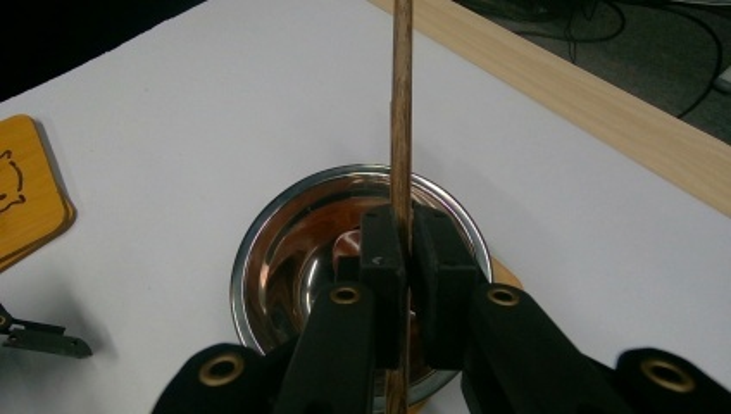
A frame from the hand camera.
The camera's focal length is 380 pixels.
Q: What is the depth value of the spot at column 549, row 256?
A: ~25.1 cm
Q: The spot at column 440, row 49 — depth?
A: ~36.2 cm
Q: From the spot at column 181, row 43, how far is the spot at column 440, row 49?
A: ~26.3 cm
